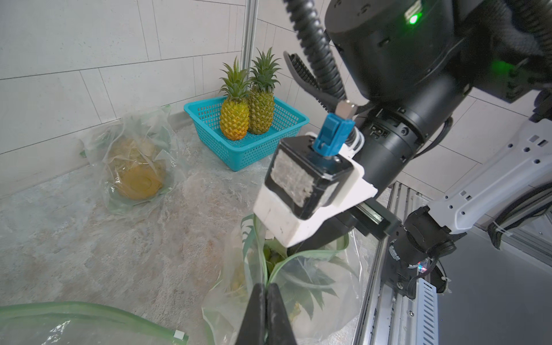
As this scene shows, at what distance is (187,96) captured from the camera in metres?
0.66

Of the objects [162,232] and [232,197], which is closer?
[162,232]

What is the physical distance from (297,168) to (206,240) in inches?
14.65

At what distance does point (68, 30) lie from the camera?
384 millimetres

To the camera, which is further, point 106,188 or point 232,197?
point 232,197

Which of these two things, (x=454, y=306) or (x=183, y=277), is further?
(x=454, y=306)

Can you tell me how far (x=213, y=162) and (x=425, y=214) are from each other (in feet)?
1.76

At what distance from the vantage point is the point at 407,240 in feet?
1.43

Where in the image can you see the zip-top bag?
(325, 280)

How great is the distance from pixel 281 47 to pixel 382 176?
2.381 feet

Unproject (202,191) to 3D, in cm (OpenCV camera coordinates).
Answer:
(-16.9, 2.8, 49.8)

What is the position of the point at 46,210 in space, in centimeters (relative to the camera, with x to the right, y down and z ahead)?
(-44.9, 5.5, 38.9)

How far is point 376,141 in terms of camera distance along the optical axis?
0.15 meters

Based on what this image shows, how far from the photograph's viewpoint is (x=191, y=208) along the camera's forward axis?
46.0 cm

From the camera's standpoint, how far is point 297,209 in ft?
0.32

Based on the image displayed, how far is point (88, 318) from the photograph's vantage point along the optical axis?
0.29 meters

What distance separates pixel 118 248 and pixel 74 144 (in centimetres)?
29.7

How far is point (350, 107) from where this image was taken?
89mm
